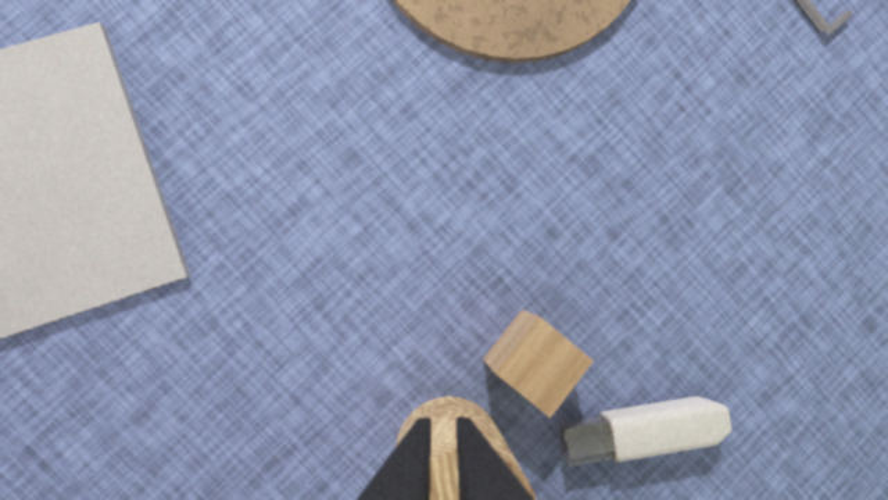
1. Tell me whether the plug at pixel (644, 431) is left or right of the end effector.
Right
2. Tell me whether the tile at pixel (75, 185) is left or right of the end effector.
Left
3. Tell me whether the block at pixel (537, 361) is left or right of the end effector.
Right
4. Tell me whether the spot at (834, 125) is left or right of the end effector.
Right
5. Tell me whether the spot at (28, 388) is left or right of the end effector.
Left
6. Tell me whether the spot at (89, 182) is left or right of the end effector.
Left
